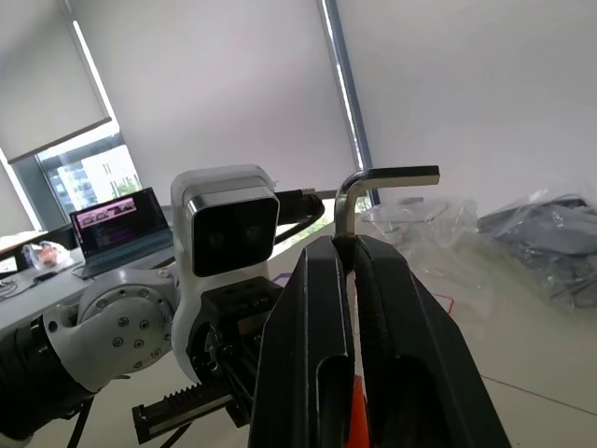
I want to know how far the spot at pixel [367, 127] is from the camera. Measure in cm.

96.5

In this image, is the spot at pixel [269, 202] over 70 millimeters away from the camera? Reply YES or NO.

YES

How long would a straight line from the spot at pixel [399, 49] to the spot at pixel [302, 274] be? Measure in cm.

87.8

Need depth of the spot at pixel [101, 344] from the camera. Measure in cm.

21.2

